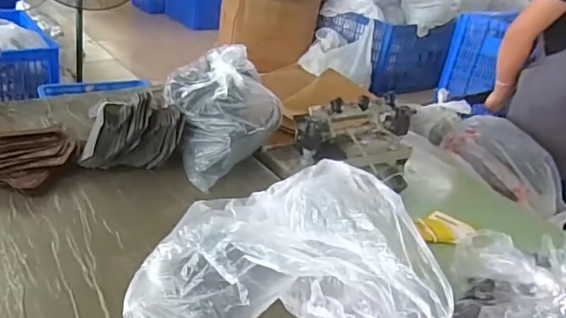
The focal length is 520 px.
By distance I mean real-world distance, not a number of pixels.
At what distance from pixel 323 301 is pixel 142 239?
32.0 cm

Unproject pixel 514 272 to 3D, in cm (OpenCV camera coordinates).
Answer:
(30.8, 15.7, 74.8)

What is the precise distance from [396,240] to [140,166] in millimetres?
571

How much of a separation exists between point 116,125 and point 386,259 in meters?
0.576

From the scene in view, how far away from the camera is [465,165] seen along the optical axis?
1.445m

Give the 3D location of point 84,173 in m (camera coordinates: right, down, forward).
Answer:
(-0.375, 0.027, 0.928)

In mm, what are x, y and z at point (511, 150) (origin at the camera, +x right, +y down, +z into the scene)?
(620, -17, 1565)

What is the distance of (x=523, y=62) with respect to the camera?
5.840ft

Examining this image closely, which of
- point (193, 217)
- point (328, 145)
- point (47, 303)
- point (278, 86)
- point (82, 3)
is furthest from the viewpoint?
point (82, 3)

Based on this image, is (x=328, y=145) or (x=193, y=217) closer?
(x=193, y=217)

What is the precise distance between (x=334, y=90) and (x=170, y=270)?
83.5 centimetres

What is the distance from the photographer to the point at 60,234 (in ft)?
2.506

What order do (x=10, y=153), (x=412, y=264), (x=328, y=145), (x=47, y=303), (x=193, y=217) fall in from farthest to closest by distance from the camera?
(x=328, y=145) > (x=10, y=153) > (x=193, y=217) > (x=47, y=303) > (x=412, y=264)

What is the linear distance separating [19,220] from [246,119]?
0.447 meters

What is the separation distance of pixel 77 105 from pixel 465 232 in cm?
86.3

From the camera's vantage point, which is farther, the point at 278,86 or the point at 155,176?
the point at 278,86

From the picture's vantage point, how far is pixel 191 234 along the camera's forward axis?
707mm

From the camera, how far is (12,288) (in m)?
0.649

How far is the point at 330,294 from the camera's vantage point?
66.1cm

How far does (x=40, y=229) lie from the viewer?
30.25 inches

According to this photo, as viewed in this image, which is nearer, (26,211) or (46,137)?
(26,211)

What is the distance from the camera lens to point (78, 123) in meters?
1.094

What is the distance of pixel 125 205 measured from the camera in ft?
2.838
